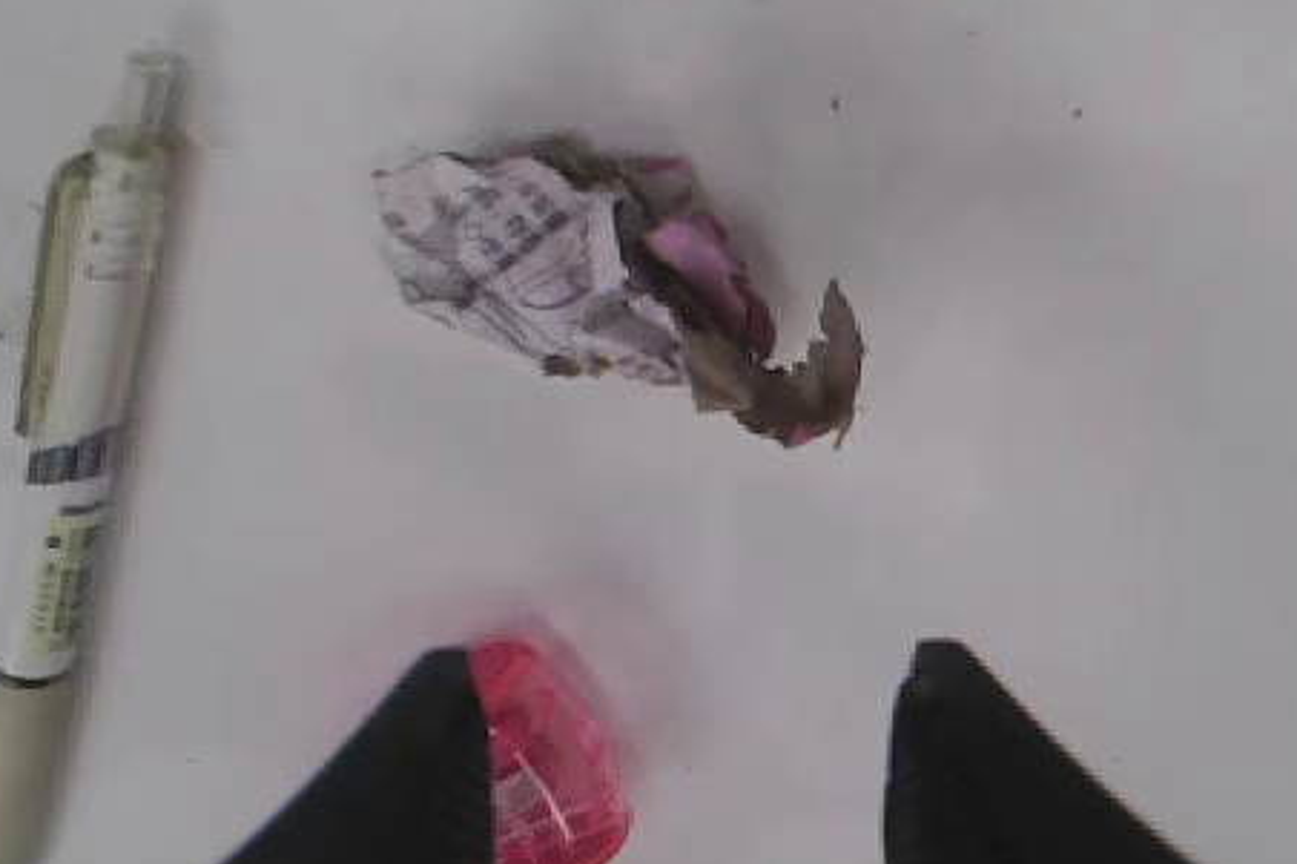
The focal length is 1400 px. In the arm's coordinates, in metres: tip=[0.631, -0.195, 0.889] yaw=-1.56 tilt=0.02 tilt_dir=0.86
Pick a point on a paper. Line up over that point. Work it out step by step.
Paper: pixel (586, 259)
Spot straight below the gripper: (682, 386)
Gap right in the image: about -0.014 m
Gap up in the image: about 0.009 m
Image right, in the arm's axes = (cos(yaw), sin(yaw)) = (cos(-1.56), sin(-1.56)) = (0.011, -1.000)
Image up, in the arm's axes = (-sin(yaw), cos(yaw)) = (1.000, 0.011)
Move = gap right * image right + gap up * image up = -0.014 * (0.011, -1.000) + 0.009 * (1.000, 0.011) = (0.009, 0.014) m
New position = tip + move = (0.631, -0.195) + (0.009, 0.014) = (0.640, -0.181) m
Length of the move = sqrt(0.009^2 + 0.014^2) = 0.017 m
Already lined up (within 0.02 m)? 0.017 < 0.02, so yes
